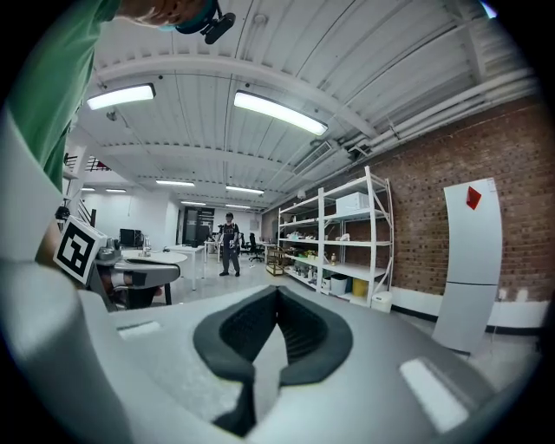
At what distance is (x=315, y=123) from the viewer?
140.3 centimetres

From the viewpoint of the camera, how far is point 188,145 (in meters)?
2.241

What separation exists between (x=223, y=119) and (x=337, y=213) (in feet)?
7.954

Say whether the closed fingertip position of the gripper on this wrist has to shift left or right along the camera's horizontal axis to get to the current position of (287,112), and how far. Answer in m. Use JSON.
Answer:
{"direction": "right", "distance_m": 0.102}

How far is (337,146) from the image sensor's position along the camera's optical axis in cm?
206.6

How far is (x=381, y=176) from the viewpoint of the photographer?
5.923 feet

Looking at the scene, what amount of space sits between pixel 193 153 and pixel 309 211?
3209mm

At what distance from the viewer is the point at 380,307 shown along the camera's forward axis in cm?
108.6

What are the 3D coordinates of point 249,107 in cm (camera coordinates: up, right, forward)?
(132.4, -34.7, 120.6)

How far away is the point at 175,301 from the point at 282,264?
2719mm

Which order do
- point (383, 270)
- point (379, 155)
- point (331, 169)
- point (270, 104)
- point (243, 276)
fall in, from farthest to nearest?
1. point (243, 276)
2. point (331, 169)
3. point (379, 155)
4. point (383, 270)
5. point (270, 104)

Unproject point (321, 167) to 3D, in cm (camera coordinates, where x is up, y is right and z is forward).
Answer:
(117.3, 90.0, 261.5)

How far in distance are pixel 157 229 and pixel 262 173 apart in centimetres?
494.3

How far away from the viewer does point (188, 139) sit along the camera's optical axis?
206.4 centimetres

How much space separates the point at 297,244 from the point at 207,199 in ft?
15.417

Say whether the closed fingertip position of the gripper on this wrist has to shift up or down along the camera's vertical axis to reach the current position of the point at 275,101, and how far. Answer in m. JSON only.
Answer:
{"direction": "up", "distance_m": 1.405}

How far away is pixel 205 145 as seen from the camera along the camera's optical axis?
2335 millimetres

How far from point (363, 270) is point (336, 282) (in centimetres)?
44.6

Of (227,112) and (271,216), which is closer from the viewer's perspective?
(227,112)

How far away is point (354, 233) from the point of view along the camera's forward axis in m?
2.288

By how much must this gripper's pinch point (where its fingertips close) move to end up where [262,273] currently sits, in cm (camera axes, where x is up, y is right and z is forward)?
(-142.2, -48.2, 348.2)

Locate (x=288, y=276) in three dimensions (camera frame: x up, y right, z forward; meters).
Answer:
(-1.480, 0.246, 3.425)

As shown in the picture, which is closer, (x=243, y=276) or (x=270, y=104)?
(x=270, y=104)

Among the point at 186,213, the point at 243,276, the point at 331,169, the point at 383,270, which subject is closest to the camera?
the point at 383,270

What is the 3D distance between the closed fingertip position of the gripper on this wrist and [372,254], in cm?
167.5

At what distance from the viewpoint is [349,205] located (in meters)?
1.744

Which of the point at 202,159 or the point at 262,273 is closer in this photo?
the point at 202,159
